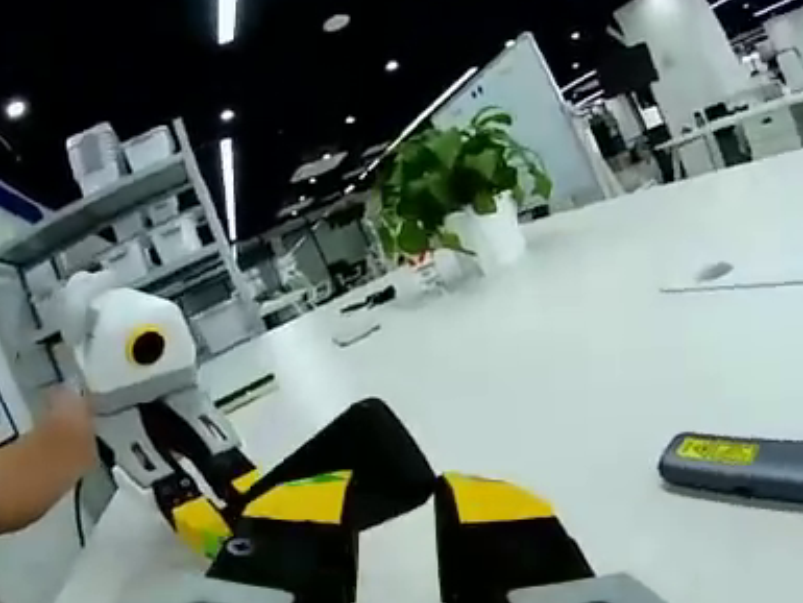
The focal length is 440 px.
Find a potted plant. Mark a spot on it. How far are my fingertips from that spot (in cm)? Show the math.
Where the fingertips would meet: pixel (426, 459), depth ≈ 12.8 cm
Potted plant: pixel (449, 190), depth ≈ 71.2 cm
Ahead = object depth − fingertip depth = 71.2 − 12.8 = 58.4 cm
Right of the fingertips ≈ 8.7 cm
Down from the fingertips ≈ -20.2 cm
Distance = √(ahead² + right² + down²) = √(58.4² + 8.7² + (-20.2)²) = 62.4 cm
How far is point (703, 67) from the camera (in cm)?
382.5
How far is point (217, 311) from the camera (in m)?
2.309
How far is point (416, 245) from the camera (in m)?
0.811
